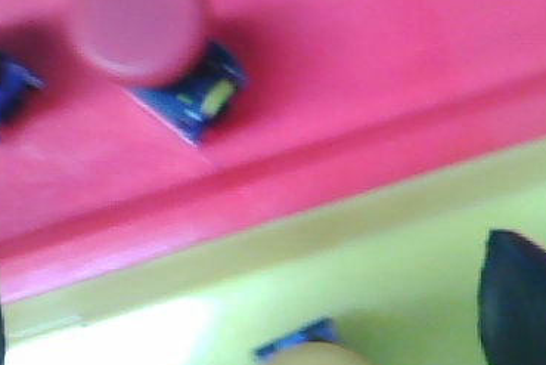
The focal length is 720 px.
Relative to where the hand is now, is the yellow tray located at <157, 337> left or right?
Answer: left
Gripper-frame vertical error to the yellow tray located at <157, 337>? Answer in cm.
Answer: down 9
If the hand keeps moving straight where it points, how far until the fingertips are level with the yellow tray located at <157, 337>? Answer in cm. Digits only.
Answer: 10
